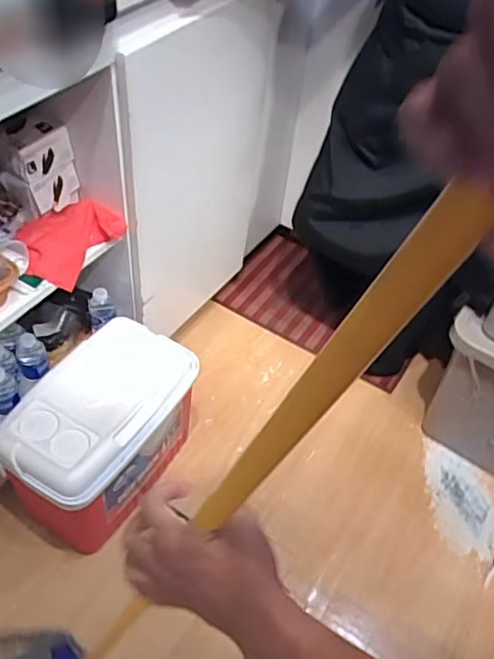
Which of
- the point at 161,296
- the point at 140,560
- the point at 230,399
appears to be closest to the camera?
the point at 140,560

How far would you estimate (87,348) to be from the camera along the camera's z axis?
117.5cm

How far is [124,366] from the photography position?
3.786 feet

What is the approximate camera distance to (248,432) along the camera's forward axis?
148.0 centimetres

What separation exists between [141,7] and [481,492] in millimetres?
1249

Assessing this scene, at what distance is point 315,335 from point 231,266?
0.346 m

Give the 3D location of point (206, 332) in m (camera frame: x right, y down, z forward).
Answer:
(-0.118, 0.011, 1.683)

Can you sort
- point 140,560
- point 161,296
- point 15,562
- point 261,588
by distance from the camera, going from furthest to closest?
1. point 161,296
2. point 15,562
3. point 140,560
4. point 261,588

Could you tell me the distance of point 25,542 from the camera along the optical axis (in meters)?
1.212

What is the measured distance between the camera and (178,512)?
50.58 inches

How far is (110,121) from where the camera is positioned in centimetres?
106.7

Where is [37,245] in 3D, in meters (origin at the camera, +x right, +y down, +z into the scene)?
(-0.391, -0.156, 1.083)

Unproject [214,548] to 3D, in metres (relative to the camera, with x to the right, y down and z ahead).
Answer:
(-0.023, 0.152, 0.401)

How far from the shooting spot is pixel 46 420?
106.1cm

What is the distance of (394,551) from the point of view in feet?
4.315

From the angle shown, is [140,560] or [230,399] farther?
[230,399]

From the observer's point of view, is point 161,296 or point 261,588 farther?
point 161,296

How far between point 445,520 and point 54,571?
0.882 metres

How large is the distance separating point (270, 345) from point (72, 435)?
73.1cm

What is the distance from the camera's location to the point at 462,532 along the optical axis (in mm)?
1345

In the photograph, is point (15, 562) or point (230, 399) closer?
point (15, 562)

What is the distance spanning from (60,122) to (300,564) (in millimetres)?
1021

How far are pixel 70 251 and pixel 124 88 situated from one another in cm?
31.2
